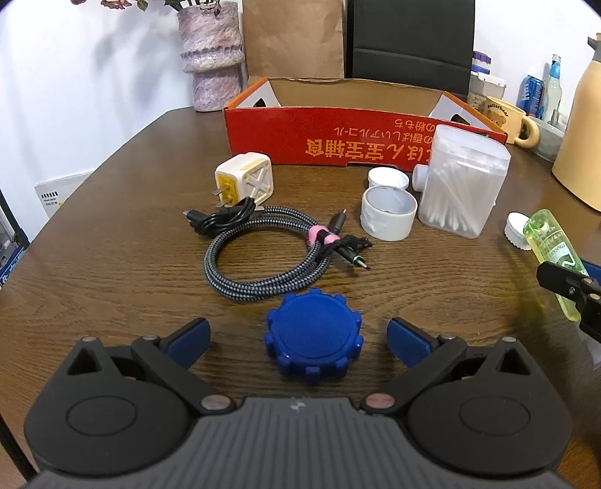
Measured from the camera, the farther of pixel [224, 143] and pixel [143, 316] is pixel [224, 143].
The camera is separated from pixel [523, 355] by 68 millimetres.
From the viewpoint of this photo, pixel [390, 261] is 200 millimetres away.
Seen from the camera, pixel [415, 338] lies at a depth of 110 millimetres.
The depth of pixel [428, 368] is 73 millimetres.
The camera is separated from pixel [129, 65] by 511 millimetres.
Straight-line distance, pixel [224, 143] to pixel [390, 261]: 295 millimetres.
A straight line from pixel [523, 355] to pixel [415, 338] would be 49 millimetres long.
